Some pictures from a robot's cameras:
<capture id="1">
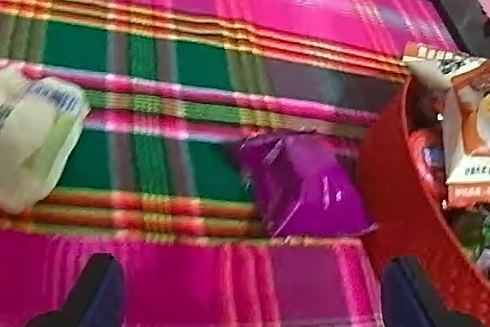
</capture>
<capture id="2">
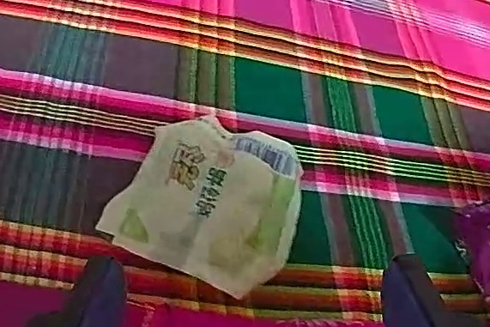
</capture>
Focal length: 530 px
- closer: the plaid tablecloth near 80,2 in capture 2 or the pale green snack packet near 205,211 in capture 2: the pale green snack packet
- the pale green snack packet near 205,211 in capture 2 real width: 0.06m
